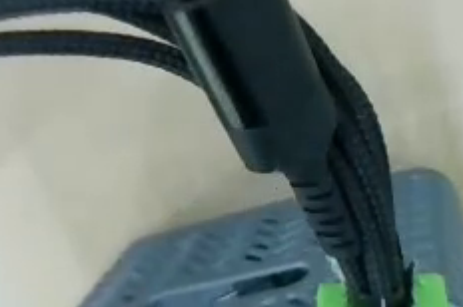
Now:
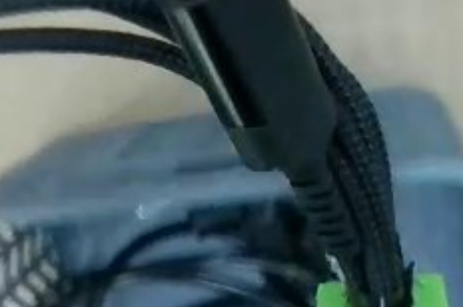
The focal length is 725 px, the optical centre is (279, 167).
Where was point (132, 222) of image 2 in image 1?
[206, 303]
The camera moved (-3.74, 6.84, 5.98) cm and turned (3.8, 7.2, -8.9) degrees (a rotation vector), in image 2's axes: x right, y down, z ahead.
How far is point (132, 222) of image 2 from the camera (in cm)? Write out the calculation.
In image 1: (206, 303)
Lens distortion: small
Without the rotation = (206, 303) rotated by (-3.8, -7.2, 8.9) degrees = (86, 336)
Parallax in y = 336 - 222 = 114 px
Pixels from centre = 336 - 167 = 169 px
Depth = (focal length * move down - pixels from centre * move ahead) / parallax = (725 * 6.84 - 169 * 5.98) / 114 = (4959 - 1010.62) / 114 = 3948.38 / 114 = 34.6 cm
